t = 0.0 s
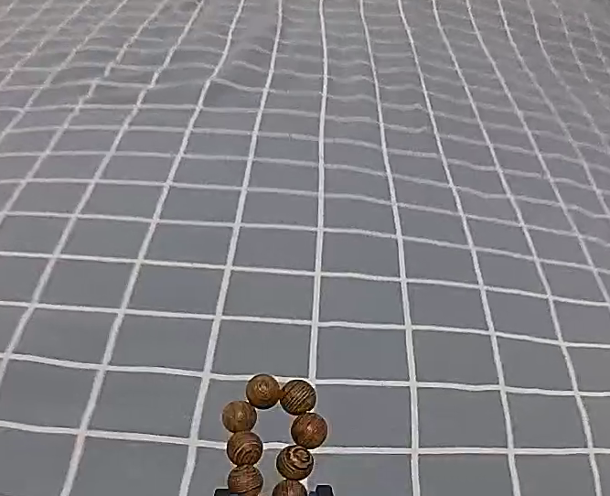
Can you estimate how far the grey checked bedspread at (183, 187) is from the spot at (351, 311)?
6 in
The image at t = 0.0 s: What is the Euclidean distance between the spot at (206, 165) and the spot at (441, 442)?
10 in
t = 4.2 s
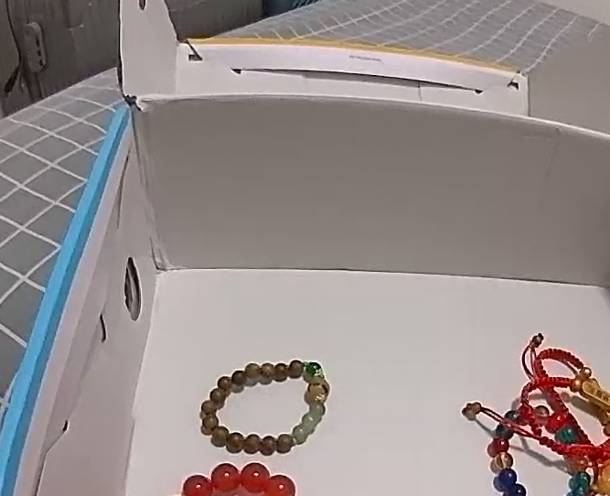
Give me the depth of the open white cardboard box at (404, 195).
13 in
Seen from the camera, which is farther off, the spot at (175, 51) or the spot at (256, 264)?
the spot at (175, 51)
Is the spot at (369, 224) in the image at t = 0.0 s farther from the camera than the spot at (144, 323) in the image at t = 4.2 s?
yep
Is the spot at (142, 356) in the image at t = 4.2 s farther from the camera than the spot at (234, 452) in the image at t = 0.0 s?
yep
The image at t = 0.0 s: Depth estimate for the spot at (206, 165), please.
15 in
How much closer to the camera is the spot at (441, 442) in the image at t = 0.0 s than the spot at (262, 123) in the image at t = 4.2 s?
2 in
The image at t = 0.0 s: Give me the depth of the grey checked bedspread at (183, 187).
14 in
